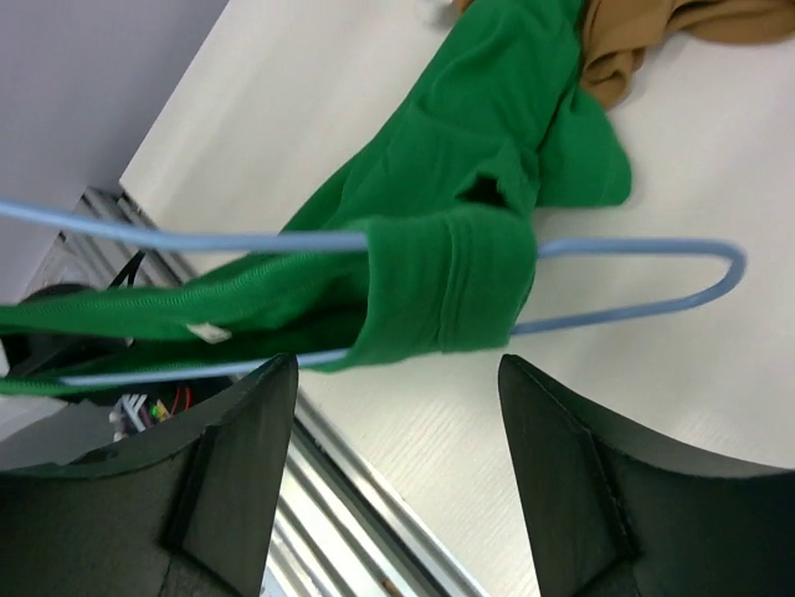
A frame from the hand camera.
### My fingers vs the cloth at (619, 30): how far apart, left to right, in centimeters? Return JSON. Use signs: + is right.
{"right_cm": 14.8}

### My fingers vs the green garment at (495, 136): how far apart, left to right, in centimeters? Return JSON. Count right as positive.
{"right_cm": 6.7}

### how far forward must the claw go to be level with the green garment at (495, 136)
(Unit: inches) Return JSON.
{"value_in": 8.9}

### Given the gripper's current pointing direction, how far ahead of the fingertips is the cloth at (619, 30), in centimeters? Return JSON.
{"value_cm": 26.7}

